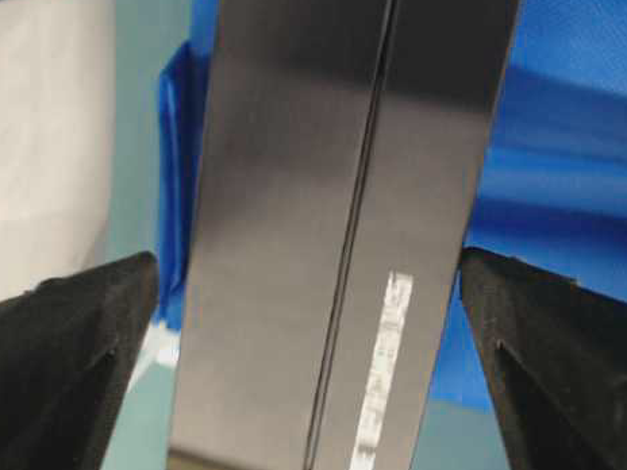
The depth of the spot at (306,42) is 6.2 inches.
The range from the camera to the spot at (514,343) is 5.0 inches.
Relative to the spot at (254,89), the spot at (570,60) is further back by 3.1 inches.
Of the two, the spot at (615,247) and the spot at (437,309), the farther is the spot at (615,247).
From the spot at (254,89) to the spot at (306,42) it is 0.5 inches.
The spot at (579,128) has a depth from the camera of 9.7 inches.
The direct distance between the spot at (579,128) and the spot at (514,343) works out to 5.3 inches.
